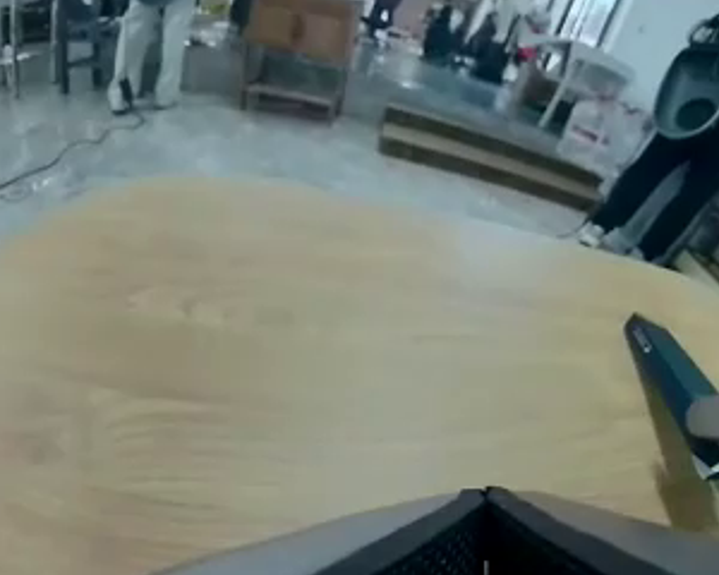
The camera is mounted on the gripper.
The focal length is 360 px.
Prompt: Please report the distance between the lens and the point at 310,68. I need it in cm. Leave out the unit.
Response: 224.4

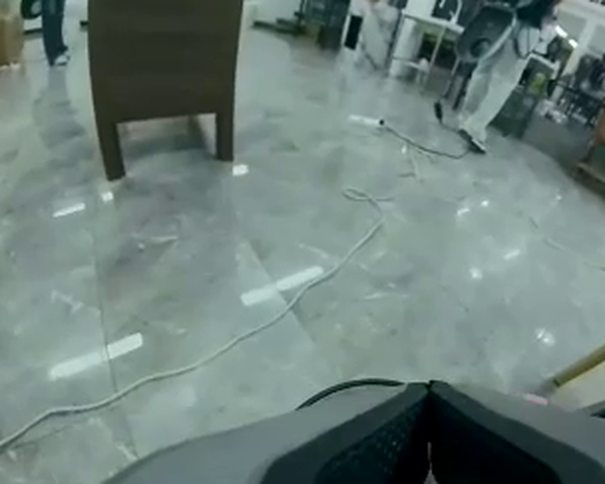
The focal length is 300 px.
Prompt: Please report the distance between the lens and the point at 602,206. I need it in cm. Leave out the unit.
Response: 139.6

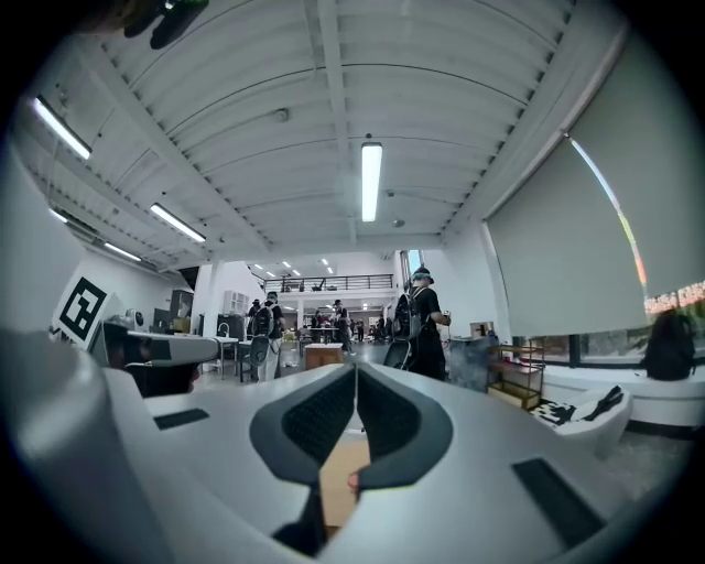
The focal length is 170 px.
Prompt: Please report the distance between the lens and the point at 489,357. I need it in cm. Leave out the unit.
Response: 169.5

